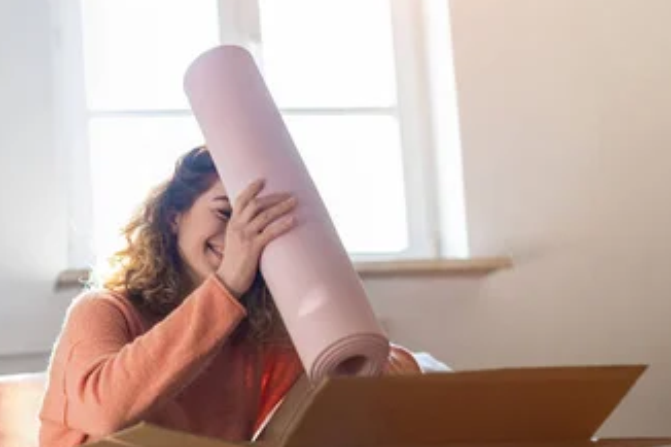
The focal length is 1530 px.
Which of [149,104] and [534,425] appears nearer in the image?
[534,425]

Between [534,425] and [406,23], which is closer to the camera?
[534,425]

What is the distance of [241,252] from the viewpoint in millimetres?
1785

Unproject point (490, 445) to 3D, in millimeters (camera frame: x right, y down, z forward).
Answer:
(165, 236, 1633)

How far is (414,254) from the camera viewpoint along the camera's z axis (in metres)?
3.70

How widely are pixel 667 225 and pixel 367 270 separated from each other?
30.1 inches

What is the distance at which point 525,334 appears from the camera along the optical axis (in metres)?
3.57

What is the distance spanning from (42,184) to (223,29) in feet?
1.98

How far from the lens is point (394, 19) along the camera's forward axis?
3.79 m

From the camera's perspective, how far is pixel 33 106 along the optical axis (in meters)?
3.40

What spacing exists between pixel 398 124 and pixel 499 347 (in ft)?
1.99

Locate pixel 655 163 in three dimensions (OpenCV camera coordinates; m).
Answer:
(0.76, -0.14, 3.73)

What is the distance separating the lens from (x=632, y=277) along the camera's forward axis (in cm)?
367

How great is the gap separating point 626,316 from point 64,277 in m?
1.32

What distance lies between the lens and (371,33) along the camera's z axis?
3783 mm

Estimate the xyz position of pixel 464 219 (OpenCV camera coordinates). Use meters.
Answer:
(0.30, -0.01, 3.59)

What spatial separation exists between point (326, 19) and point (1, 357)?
1159mm

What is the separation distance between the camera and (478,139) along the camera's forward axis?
143 inches

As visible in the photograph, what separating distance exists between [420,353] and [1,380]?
0.94 m

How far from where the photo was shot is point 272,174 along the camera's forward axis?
181 cm

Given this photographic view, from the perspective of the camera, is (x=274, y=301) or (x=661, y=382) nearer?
(x=274, y=301)
